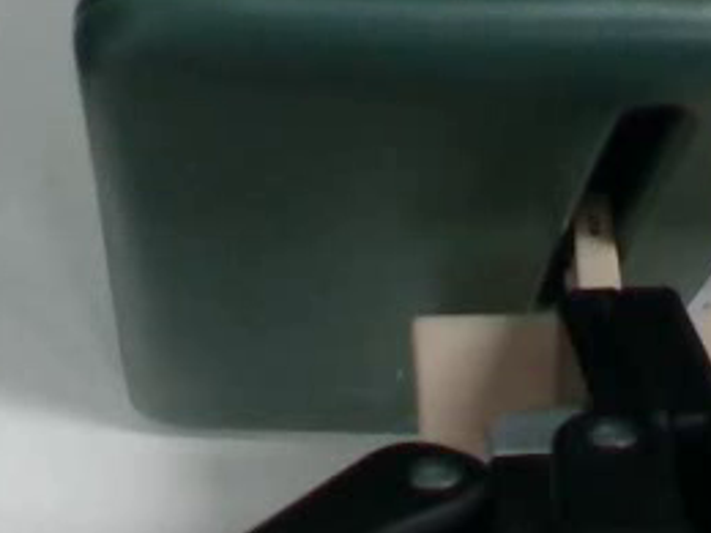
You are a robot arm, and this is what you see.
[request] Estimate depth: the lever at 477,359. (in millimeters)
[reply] 214
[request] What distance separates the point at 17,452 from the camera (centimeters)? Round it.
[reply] 31
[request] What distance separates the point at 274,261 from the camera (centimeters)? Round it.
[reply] 22
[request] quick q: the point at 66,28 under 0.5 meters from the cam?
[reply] yep
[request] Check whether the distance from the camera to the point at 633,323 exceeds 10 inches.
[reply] nope
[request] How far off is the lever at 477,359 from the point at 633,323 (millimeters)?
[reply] 33
